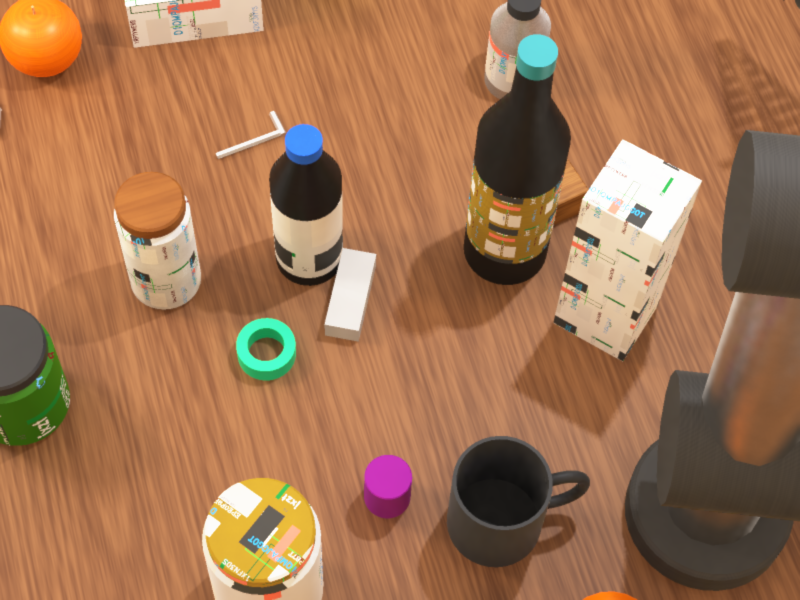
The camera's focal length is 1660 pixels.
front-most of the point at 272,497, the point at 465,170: the point at 272,497
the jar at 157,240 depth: 1.36 m
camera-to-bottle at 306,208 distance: 1.37 m
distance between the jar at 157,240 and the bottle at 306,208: 0.12 m
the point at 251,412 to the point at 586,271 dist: 0.31 m
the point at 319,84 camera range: 1.59 m
